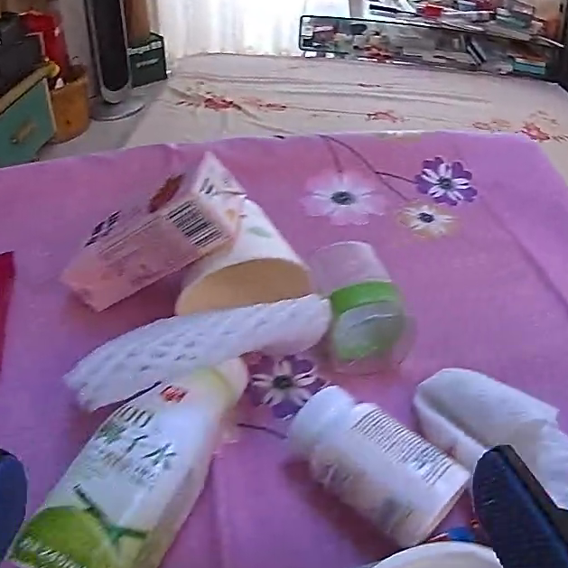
**Question:** Which of the green-and-white drink bottle seen at column 122, row 496 or the white pill bottle seen at column 375, row 460 does not have the other one to its left, from the camera's view?
a) the white pill bottle
b) the green-and-white drink bottle
**Answer:** b

**Question:** To close the gap between the green-and-white drink bottle seen at column 122, row 496 and the paper cup by moving only the paper cup, which way should the arm slide it in the image, right or left?
a) right
b) left
**Answer:** b

**Question:** If the white pill bottle seen at column 375, row 460 stays put and the paper cup is nudged so they touch, which way is the paper cup nudged, left or right, as the camera sees it?
a) left
b) right
**Answer:** b

**Question:** If you crop this photo a little at a time from the bottom edge, which of the green-and-white drink bottle seen at column 122, row 496 or the paper cup gets cut off first?
a) the green-and-white drink bottle
b) the paper cup
**Answer:** a

